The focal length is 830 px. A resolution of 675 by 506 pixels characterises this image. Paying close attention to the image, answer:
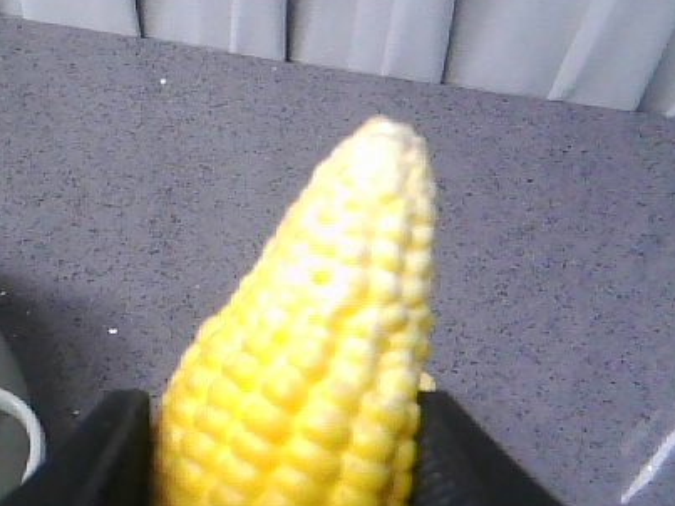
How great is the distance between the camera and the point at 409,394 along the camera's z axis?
4.23 inches

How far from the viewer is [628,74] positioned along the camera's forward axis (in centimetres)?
62.2

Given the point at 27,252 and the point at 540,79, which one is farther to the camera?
the point at 540,79

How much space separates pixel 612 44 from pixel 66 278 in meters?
0.415

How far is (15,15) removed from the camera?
26.96 inches

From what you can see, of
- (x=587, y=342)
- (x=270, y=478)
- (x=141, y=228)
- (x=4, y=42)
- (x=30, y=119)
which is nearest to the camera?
(x=270, y=478)

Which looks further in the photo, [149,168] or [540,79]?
[540,79]

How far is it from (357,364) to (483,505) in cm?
2.4

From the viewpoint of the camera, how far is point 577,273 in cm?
54.2

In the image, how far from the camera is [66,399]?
474 mm

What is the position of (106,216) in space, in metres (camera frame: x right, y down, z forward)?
(-0.160, -0.025, 0.562)

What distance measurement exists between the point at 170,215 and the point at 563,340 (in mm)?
269

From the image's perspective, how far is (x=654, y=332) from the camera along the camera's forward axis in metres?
0.515

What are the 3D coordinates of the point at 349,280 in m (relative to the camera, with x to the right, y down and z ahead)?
(0.001, 0.004, 0.105)

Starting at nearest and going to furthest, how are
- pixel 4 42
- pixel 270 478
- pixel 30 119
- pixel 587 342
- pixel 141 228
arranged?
pixel 270 478 < pixel 587 342 < pixel 141 228 < pixel 30 119 < pixel 4 42

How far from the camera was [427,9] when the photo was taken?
606 mm

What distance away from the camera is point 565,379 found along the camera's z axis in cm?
49.4

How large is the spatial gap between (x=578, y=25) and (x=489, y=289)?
217 millimetres

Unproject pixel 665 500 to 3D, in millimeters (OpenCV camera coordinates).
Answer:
(171, 130, 451)

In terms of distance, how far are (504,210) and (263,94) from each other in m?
0.208

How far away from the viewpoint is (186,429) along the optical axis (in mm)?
105

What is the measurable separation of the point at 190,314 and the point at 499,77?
0.310 m

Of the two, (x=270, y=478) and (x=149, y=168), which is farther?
(x=149, y=168)
